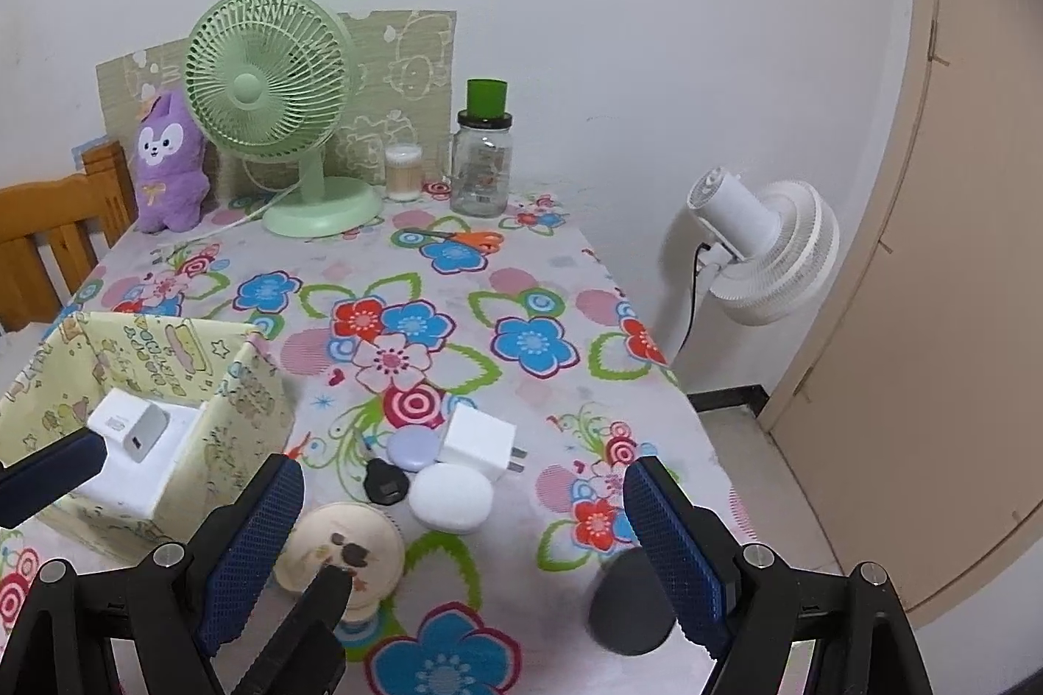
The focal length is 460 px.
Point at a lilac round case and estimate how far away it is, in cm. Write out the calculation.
Pixel: (413, 450)
Edge pixels: (387, 439), (436, 456)
Size in the image = √((436 - 387)² + (456 - 439)²) = 52 px
Real size ≈ 3.7 cm
Distance = focal length · real size / size in the image = 460 · 3.7 / 52 = 32.7 cm
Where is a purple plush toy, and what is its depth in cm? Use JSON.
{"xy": [168, 163], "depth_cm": 51.9}
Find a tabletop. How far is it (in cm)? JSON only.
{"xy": [540, 291], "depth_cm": 47.9}
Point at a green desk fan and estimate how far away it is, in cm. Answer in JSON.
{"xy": [275, 93], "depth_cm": 39.5}
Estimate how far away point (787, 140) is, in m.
0.69
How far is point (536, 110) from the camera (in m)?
0.65
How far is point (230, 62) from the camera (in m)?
0.37
